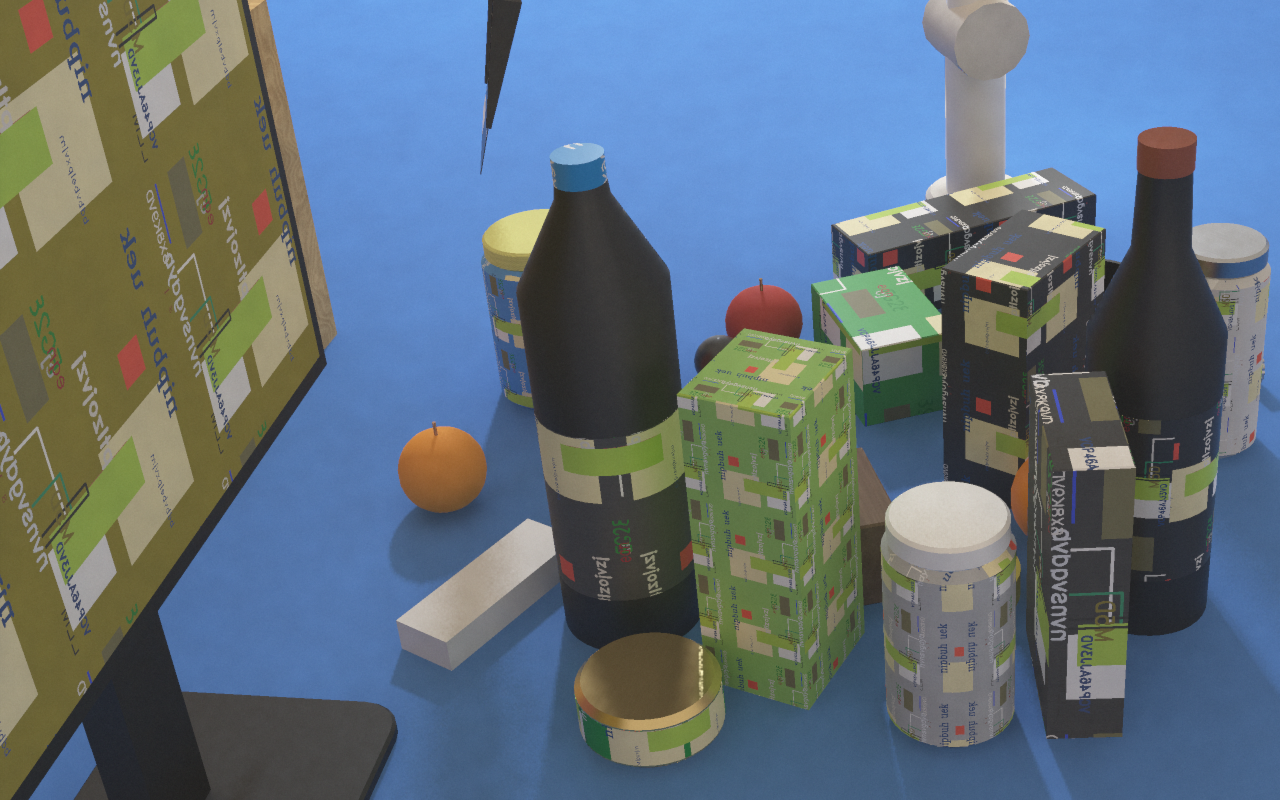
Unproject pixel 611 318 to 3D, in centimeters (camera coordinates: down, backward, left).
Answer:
(-4.5, -96.4, 1.6)

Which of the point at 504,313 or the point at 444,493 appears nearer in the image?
the point at 444,493

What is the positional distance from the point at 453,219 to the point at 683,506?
0.68 meters

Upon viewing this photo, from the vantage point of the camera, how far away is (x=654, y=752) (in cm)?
98.0

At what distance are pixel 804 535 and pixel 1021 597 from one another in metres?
0.20

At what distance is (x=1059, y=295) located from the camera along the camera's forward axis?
111.6 centimetres

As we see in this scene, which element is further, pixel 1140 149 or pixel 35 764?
pixel 1140 149

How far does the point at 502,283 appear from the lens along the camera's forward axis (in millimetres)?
1287

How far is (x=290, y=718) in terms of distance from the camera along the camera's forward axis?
1.04m

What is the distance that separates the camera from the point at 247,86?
3.301 ft

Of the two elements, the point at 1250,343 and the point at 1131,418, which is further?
the point at 1250,343

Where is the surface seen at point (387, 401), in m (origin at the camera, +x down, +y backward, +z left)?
(0.001, -1.378, 0.197)

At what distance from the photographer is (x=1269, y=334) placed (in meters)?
1.33

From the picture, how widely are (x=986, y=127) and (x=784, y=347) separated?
566 mm

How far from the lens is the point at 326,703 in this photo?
105.2 cm

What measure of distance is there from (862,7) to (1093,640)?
126.9 centimetres

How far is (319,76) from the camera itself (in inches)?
80.60
